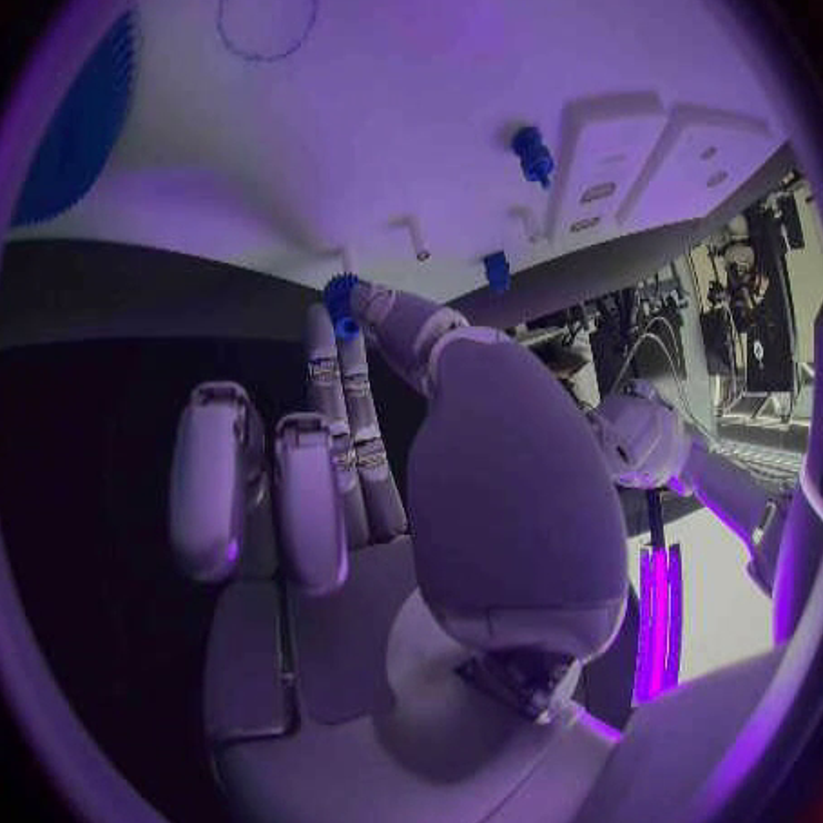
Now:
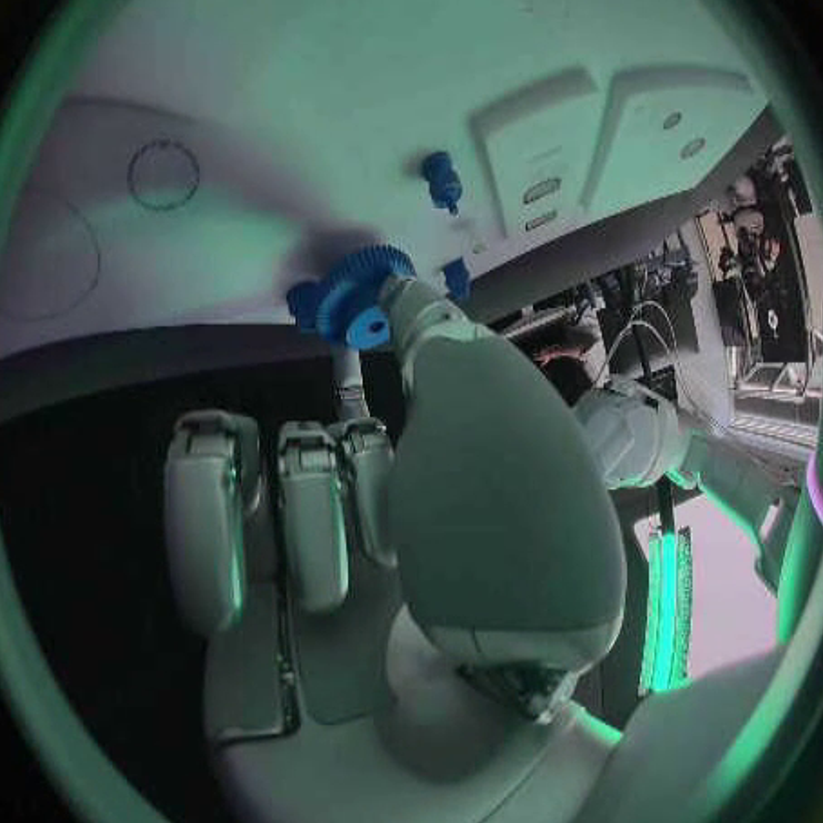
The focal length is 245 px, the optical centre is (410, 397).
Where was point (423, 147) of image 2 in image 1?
[520, 121]
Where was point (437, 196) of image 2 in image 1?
[528, 168]
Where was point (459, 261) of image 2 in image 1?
[501, 254]
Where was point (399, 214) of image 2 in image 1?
[474, 184]
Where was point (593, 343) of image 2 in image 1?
[582, 366]
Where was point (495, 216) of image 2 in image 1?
[548, 212]
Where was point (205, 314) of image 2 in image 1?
[234, 253]
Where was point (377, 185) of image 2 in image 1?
[471, 143]
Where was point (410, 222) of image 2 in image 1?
[479, 196]
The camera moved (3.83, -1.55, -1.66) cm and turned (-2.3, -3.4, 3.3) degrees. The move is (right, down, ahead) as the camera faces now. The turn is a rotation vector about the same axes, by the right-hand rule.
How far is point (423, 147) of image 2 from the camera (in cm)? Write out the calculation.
Match in image 1: (520, 121)
Lens distortion: too large to triangulate
Estimated depth ≈ 7.7 cm
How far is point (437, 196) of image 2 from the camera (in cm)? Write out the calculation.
Match in image 1: (528, 168)
Lens distortion: too large to triangulate
Estimated depth ≈ 8.8 cm
